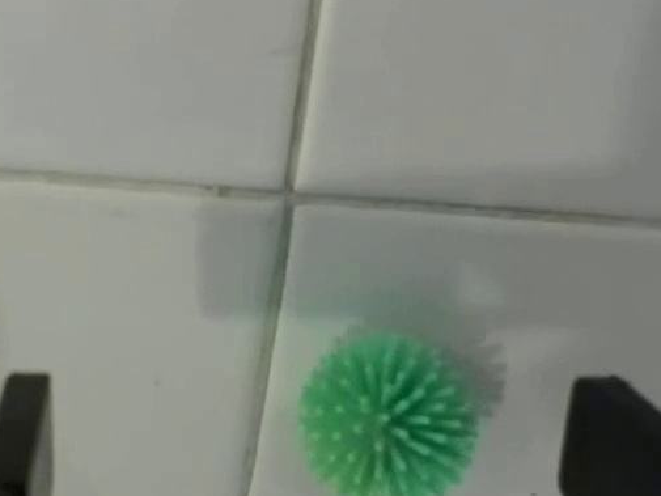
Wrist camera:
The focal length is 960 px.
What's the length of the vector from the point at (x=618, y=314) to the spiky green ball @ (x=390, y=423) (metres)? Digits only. 0.058
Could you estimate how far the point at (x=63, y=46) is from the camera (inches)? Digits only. 7.6
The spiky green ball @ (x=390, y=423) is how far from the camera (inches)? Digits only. 8.7
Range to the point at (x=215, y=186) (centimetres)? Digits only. 21.0
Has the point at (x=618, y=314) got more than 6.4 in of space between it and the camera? yes
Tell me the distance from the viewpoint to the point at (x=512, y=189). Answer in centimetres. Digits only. 21.9
